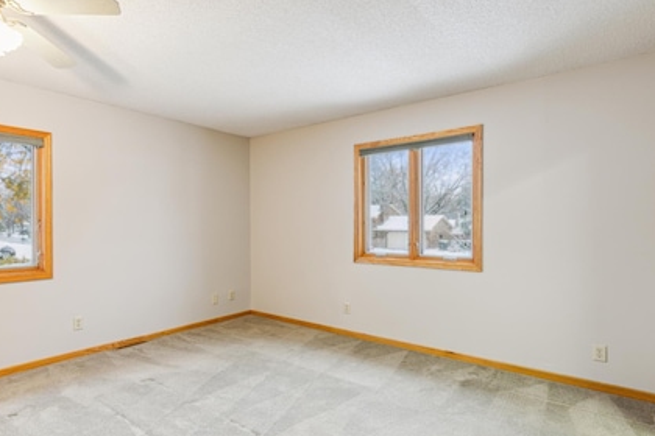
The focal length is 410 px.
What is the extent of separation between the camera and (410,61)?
300 cm

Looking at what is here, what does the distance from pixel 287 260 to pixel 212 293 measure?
3.23 ft

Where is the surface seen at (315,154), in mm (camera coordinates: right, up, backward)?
(-162, 715, -4741)

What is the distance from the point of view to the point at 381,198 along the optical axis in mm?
4392

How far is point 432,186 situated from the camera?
13.2ft

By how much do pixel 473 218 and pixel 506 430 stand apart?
1737mm

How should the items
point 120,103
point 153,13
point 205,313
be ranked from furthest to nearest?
point 205,313 → point 120,103 → point 153,13

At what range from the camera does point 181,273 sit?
442 centimetres

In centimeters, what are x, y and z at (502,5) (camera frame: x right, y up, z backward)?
(88, 109, -229)

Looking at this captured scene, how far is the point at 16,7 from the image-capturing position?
1753 millimetres

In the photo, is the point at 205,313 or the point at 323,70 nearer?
the point at 323,70

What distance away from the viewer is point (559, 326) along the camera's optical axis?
3.34 meters

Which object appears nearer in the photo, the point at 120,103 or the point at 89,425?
the point at 89,425

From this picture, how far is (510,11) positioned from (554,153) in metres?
1.39

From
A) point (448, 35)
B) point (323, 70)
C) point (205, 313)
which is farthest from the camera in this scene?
point (205, 313)

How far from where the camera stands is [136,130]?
399cm

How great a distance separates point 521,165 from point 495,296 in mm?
1083

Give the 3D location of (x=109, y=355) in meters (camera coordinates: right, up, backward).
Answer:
(-1.99, -1.26, -3.50)

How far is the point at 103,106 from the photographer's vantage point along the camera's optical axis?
3705 millimetres

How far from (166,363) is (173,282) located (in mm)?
1145

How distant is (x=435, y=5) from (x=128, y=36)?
175 cm

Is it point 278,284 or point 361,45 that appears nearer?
point 361,45

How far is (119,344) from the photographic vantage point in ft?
12.3
